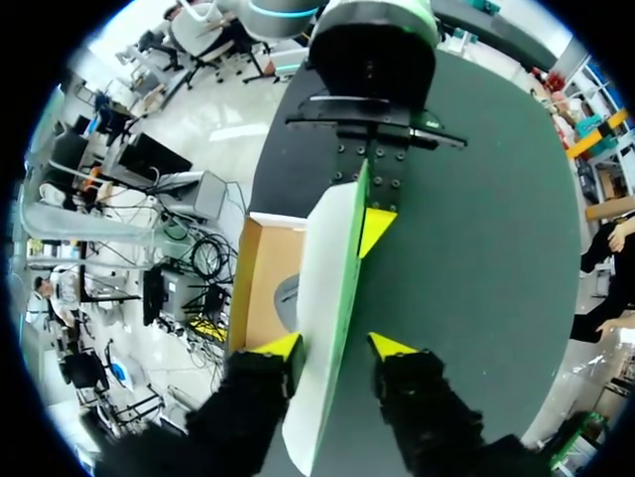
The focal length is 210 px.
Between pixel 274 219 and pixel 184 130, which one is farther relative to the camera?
pixel 184 130

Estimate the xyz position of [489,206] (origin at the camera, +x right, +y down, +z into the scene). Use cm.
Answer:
(24.3, -7.4, 24.6)

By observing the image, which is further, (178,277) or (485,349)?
(178,277)

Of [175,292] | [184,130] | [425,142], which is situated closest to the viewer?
[425,142]

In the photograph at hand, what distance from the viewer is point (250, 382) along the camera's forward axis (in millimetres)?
70

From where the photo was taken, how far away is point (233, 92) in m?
1.269

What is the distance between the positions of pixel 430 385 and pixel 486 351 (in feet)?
0.908

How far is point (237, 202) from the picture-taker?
1.023 metres

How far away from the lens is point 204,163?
1.205 metres

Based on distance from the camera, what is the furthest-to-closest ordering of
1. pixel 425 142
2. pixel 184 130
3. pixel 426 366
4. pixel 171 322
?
pixel 184 130, pixel 171 322, pixel 425 142, pixel 426 366

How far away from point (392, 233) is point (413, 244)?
32 mm

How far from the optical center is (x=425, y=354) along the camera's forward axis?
8.1 centimetres

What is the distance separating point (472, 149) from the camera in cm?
25.4

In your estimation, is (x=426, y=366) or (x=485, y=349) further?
(x=485, y=349)

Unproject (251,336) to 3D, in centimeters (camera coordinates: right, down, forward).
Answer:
(-11.8, 12.0, 27.3)

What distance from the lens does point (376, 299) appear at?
0.258 meters

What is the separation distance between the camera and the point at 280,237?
277 mm

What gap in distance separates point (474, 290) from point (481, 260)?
0.144ft

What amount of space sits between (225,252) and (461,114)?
1101 millimetres

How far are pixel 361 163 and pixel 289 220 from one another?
131mm

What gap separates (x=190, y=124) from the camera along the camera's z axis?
1.317m

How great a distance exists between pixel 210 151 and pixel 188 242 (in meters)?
0.739

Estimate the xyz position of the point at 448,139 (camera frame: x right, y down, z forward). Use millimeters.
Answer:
(85, -83, 116)
